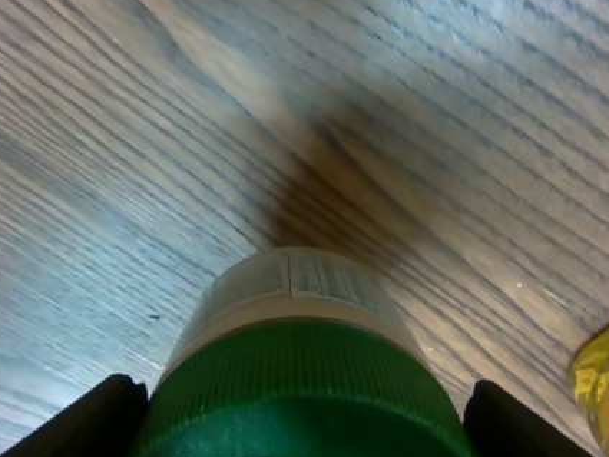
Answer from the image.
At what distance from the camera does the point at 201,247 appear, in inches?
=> 7.0 inches
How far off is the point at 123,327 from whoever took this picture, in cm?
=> 19.4 centimeters
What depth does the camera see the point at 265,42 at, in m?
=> 0.148 meters
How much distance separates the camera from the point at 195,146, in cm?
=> 16.2 centimeters
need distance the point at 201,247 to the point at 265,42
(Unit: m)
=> 0.077 meters
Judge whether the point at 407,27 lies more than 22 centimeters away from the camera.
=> no
